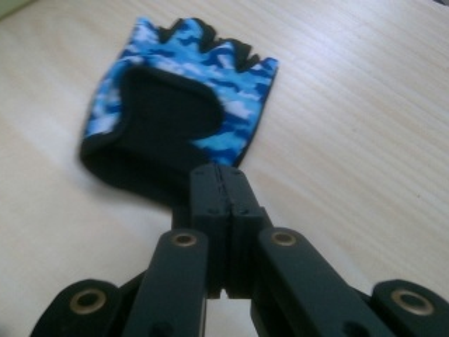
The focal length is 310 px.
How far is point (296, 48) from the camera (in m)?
0.21
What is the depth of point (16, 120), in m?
0.16
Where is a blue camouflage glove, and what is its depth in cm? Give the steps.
Location: (178, 98)
Endpoints: (103, 76), (246, 148)
Span in pixels = √((246 - 103)² + (148 - 76)²) = 160 px
Physical span ≈ 8.9 cm
Depth = focal length · physical span / span in pixels = 310 · 8.9 / 160 = 17.2 cm
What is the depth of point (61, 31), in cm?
18.7
